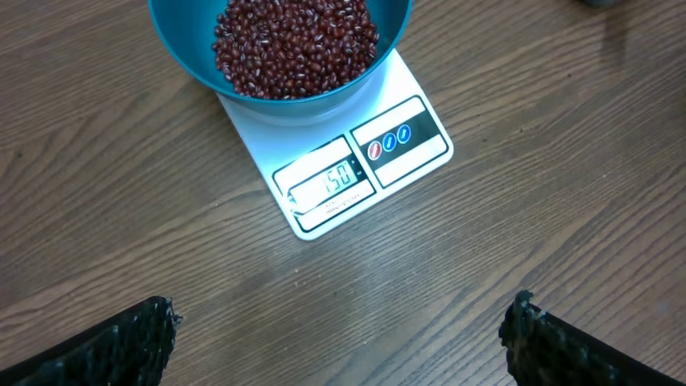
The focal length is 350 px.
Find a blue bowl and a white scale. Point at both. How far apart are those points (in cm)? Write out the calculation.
Blue bowl: pixel (184, 17), depth: about 24.6 cm
White scale: pixel (337, 159), depth: about 28.7 cm
Offset across the image: about 14.5 cm
Depth offset = 28.7 - 24.6 = 4.1 cm
Total distance = sqrt(offset across the image^2 + depth offset^2) = sqrt(14.5^2 + 4.1^2) = 15.1 cm
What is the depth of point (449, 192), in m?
0.306
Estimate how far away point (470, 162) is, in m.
0.311
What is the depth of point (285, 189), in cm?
28.2
